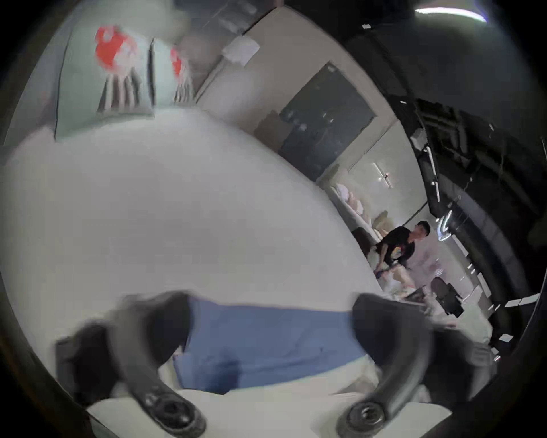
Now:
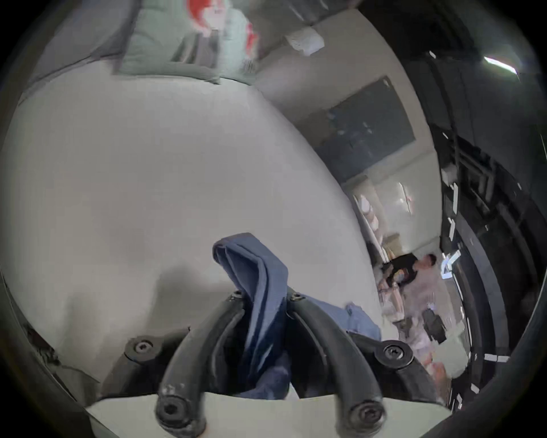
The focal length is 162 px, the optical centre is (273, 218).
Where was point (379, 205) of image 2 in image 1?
[358, 188]
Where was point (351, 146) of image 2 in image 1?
[315, 140]
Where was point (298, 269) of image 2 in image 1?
[254, 282]
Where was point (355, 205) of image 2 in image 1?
[334, 196]
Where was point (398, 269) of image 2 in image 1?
[394, 246]
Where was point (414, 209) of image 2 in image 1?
[395, 183]
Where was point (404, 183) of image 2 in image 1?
[377, 161]
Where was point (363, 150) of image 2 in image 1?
[328, 140]
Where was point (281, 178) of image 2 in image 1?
[226, 192]
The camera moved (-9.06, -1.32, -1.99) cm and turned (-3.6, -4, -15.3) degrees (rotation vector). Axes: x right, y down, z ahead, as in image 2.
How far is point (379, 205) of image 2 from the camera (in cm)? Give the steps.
Match in image 1: (358, 188)
Lens distortion: too large to triangulate
Estimated depth: about 312.0 cm
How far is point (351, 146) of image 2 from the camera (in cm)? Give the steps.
Match in image 1: (315, 140)
Lens distortion: too large to triangulate
Estimated depth: about 260.0 cm
